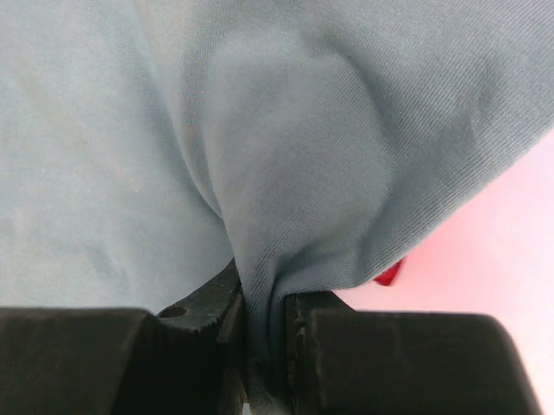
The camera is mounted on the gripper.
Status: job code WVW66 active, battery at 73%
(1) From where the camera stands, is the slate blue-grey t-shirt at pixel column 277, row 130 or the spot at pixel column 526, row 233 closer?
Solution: Of the spot at pixel column 526, row 233 and the slate blue-grey t-shirt at pixel column 277, row 130, the one nearer the lens is the slate blue-grey t-shirt at pixel column 277, row 130.
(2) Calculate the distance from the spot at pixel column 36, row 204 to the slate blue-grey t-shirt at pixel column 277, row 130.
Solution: Between the spot at pixel column 36, row 204 and the slate blue-grey t-shirt at pixel column 277, row 130, the distance is 15.8 cm.
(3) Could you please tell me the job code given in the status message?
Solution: WVW66
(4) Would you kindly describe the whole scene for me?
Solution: Two black gripper jaws at the bottom of the view are pinching a bunched-up blue-grey cloth, which fills most of the picture. Behind it on the right is a pale pinkish surface, with a small bit of something red peeking out from behind the cloth.
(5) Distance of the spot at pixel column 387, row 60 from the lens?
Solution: From the lens, the spot at pixel column 387, row 60 is about 9.3 cm away.
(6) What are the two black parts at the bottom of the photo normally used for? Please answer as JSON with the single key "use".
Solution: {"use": "gripping and holding objects"}
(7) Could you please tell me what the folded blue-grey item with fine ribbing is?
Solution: A piece of knitted fabric
